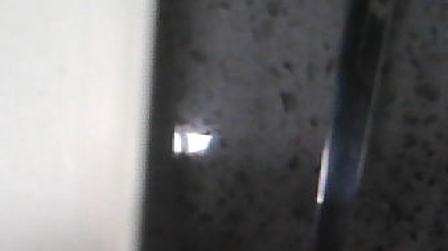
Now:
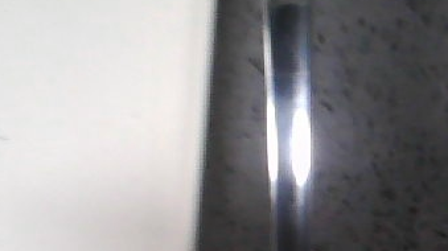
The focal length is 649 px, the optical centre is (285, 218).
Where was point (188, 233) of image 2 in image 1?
[140, 150]
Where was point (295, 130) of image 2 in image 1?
moved
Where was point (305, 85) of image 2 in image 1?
moved
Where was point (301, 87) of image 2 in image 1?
moved
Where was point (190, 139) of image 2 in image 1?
[135, 10]
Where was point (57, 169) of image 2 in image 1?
out of view
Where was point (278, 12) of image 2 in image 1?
moved
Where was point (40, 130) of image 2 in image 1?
out of view
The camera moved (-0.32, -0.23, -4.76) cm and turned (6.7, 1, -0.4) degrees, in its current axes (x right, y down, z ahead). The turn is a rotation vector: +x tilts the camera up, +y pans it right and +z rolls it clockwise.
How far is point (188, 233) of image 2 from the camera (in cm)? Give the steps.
In image 1: (140, 150)
Lens distortion: small
Without the rotation = (140, 150) rotated by (-6.7, -1, 0.4) degrees = (129, 225)
Parallax in x = 129 - 188 = -59 px
Pixels from centre = 129 - 285 = -156 px
Depth = (focal length × move right - pixels from centre × move ahead) / parallax = (649 × (-0.32) - (-156) × (-4.76)) / (-59) = (-207.68 - 742.56) / (-59) = -950.24 / (-59) = 16.1 cm
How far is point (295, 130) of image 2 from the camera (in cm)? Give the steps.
In image 1: it moved, so can't triangulate
Depth ≈ 9.0 cm
